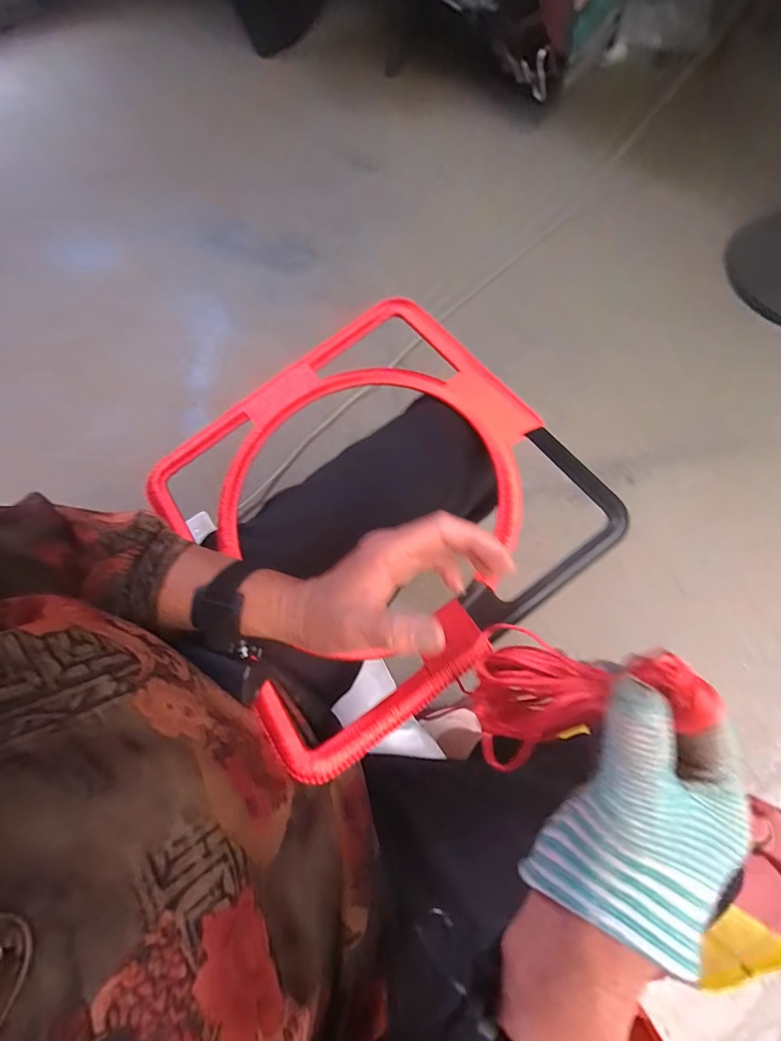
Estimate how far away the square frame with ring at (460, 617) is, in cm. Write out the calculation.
Opposite edges: (279, 757), (613, 491)
True size: about 39.0 cm
Apparent size = sqrt((613 - 279)^2 + (757 - 491)^2) = 427 px
Focal length: about 420 px
Depth = focal length * true size / apparent size = 420 * 39.0 / 427 = 38.4 cm
